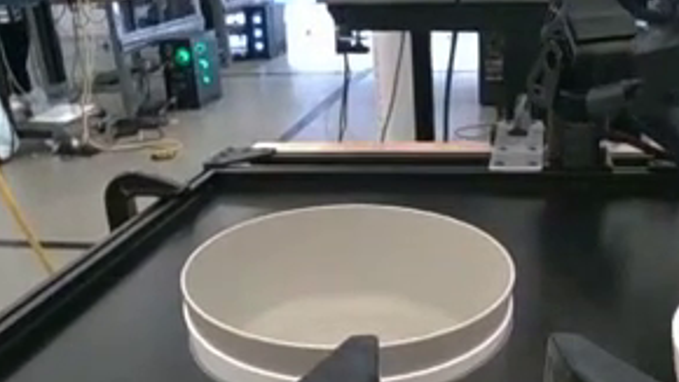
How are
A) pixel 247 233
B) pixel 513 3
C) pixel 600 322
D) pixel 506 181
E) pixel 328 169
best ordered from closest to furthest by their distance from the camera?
1. pixel 247 233
2. pixel 600 322
3. pixel 506 181
4. pixel 328 169
5. pixel 513 3

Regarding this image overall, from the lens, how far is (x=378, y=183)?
0.766 metres

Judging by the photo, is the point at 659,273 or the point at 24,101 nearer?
the point at 659,273

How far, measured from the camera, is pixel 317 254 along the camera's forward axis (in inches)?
17.36

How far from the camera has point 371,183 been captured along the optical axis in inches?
30.24

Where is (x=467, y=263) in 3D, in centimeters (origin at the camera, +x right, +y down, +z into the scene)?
(7.0, 4.0, 40.5)

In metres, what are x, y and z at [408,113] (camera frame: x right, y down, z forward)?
(0.186, -0.201, 2.007)

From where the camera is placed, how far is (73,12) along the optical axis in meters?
4.651

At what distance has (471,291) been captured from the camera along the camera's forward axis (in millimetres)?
399

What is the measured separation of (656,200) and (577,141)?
93mm

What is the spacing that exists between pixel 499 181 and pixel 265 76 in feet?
16.402

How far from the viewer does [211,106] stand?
16.973 ft

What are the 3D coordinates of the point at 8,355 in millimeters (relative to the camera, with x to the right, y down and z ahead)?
(-209, 105, 489)

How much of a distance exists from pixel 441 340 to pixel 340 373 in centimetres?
22.4

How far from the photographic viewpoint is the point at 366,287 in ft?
1.466

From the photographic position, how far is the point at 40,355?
49.7 centimetres

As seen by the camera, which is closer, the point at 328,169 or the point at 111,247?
the point at 111,247

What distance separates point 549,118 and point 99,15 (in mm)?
4710

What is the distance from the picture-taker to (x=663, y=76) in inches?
20.46

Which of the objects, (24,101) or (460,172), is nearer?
(460,172)

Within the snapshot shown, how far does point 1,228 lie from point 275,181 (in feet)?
9.535

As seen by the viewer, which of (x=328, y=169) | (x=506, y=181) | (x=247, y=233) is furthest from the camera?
(x=328, y=169)

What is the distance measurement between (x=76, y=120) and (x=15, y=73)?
2.039ft
